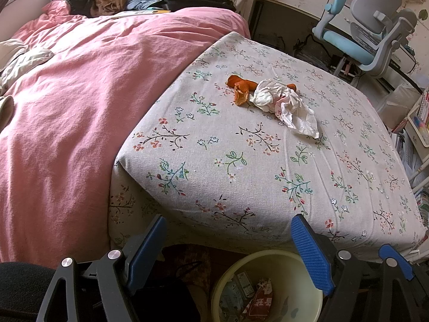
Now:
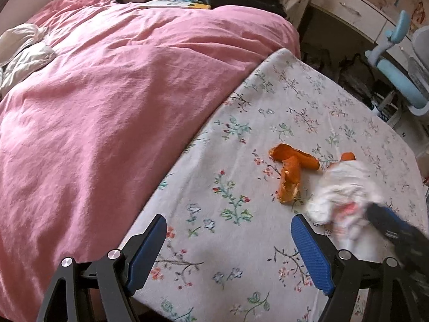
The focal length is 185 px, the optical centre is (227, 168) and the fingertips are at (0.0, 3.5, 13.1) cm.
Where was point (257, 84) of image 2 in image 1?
[213, 53]
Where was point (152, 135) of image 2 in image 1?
[147, 77]
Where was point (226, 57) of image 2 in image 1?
[188, 39]
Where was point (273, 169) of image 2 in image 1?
[230, 91]
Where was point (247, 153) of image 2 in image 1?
[210, 84]
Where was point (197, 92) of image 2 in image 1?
[172, 57]
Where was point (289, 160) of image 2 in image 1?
[240, 82]
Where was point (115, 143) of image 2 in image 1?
[124, 80]
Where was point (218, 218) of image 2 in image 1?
[196, 113]
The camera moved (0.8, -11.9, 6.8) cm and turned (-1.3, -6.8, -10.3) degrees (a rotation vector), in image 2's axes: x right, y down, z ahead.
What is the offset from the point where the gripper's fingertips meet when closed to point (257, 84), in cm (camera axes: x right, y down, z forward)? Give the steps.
Same point in image 1: (213, 53)
Lens distortion: too large to triangulate
Depth by eye ≈ 25.5 cm
Right of the camera ≈ 4.4 cm
Down from the camera ≈ -12.6 cm
Offset = (right, down, depth) - fingertips = (4.4, -12.6, 25.5) - (0.0, 3.5, 13.1) = (4.4, -16.1, 12.4) cm
Between the fingers? no
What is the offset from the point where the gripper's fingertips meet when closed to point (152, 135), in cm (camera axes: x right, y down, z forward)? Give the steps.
Same point in image 1: (147, 77)
Lens distortion: too large to triangulate
Depth by eye ≈ 16.1 cm
Right of the camera ≈ -7.1 cm
Down from the camera ≈ -3.1 cm
Offset = (right, down, depth) - fingertips = (-7.1, -3.1, 16.1) - (0.0, 3.5, 13.1) = (-7.1, -6.6, 3.0) cm
Between the fingers? no
